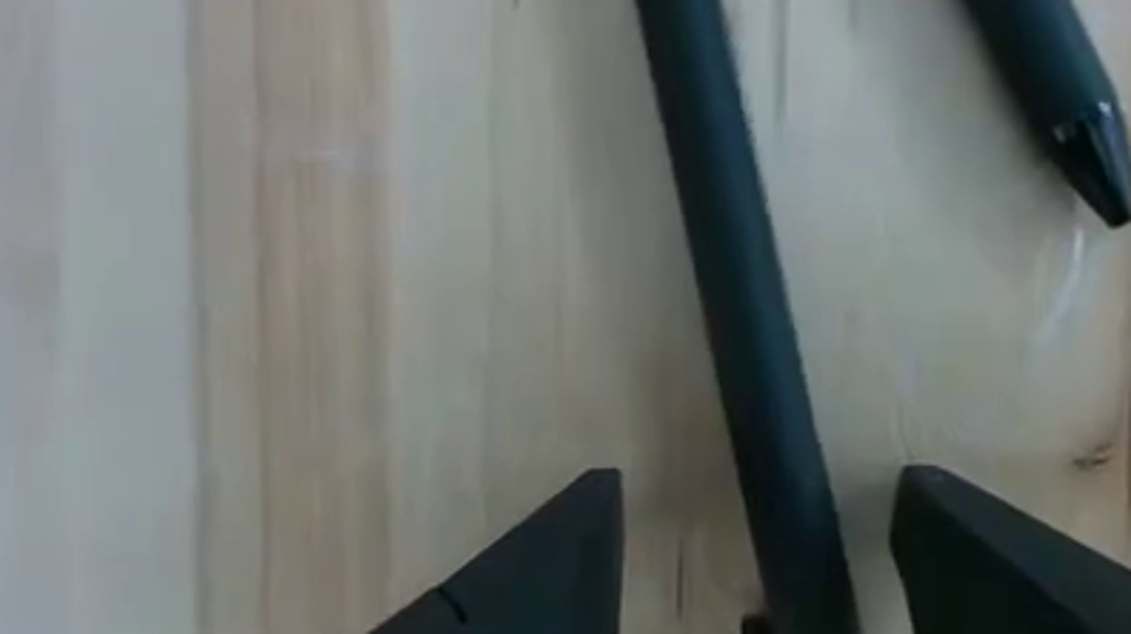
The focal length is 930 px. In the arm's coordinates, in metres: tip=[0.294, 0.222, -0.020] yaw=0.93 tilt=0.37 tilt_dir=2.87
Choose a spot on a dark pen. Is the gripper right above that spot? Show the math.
Dark pen: at (729, 335)
Where the gripper would land: (788, 523)
Offset right in the image ≈ -0.006 m
Offset up in the image ≈ 0.022 m
Image right, in the arm's axes = (cos(yaw), sin(yaw)) = (cos(0.93), sin(0.93)) = (0.598, 0.802)
Image up, in the arm's axes = (-sin(yaw), cos(yaw)) = (-0.802, 0.598)
Move = offset right × image right + offset up × image up = -0.006 × (0.598, 0.802) + 0.022 × (-0.802, 0.598) = (-0.021, 0.008) m
Goal = tip + move = (0.294, 0.222) + (-0.021, 0.008) = (0.273, 0.230) m
Distance to move = √((-0.021)² + 0.008²) = 0.022 m
Lined up (within 0.02 m)? 0.022 ≥ 0.02, so no
